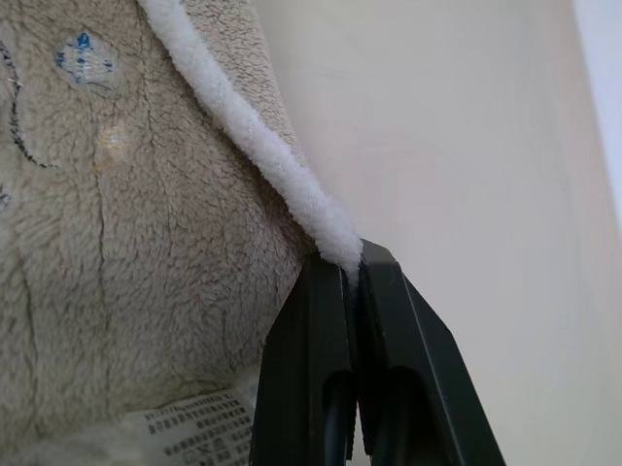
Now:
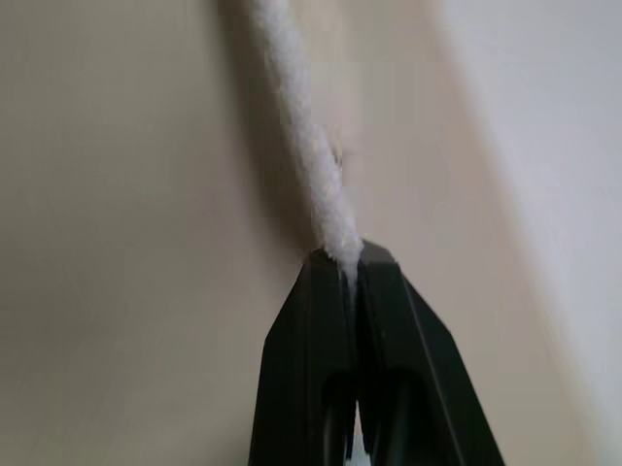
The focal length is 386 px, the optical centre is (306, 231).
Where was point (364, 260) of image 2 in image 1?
on the gripper
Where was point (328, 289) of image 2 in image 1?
on the gripper
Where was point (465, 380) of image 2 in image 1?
on the gripper
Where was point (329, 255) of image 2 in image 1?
on the gripper
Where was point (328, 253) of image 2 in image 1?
on the gripper
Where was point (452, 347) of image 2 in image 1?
on the gripper
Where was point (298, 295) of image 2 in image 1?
on the gripper
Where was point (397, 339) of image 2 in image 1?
on the gripper
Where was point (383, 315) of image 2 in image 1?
on the gripper
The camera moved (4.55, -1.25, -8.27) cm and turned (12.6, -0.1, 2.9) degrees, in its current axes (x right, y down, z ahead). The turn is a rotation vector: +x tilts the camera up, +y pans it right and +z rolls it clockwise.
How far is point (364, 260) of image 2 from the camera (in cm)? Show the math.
In image 1: it moves with the camera, so can't triangulate
Estimated depth ≈ 7.6 cm
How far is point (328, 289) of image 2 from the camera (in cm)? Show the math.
In image 1: it moves with the camera, so can't triangulate
Estimated depth ≈ 6.9 cm
